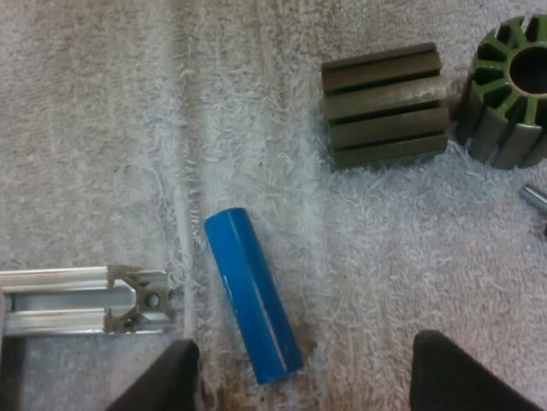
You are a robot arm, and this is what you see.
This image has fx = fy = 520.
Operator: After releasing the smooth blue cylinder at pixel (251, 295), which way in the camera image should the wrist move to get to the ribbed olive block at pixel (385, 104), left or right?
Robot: Right
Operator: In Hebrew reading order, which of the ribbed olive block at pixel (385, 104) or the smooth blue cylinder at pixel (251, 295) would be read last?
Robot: The smooth blue cylinder
